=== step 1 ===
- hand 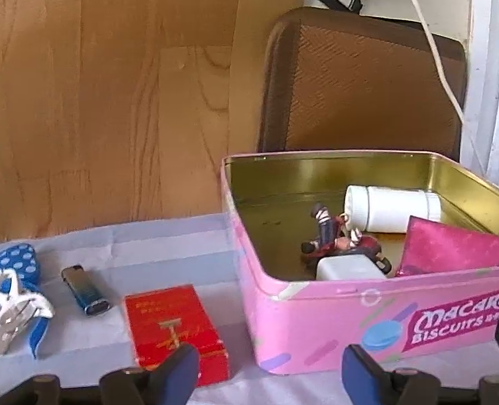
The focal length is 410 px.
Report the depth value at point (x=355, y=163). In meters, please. 0.522
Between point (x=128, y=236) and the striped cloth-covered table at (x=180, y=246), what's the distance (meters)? 0.072
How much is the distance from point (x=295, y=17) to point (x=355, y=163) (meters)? 0.203
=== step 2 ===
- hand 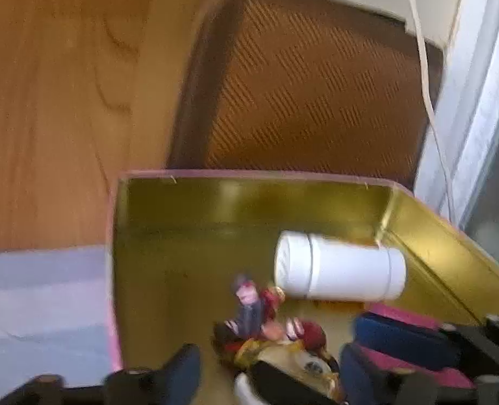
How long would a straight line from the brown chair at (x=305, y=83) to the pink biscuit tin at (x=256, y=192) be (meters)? 0.122
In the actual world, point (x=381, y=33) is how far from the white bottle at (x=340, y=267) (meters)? 0.276
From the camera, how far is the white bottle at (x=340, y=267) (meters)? 0.310
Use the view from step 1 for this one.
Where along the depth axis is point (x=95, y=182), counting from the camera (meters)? 0.471
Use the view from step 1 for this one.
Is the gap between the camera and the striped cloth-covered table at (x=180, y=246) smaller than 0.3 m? nope
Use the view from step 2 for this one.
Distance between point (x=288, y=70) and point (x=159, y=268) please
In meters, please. 0.220
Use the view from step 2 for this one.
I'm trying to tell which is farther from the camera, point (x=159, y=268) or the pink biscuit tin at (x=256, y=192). pink biscuit tin at (x=256, y=192)
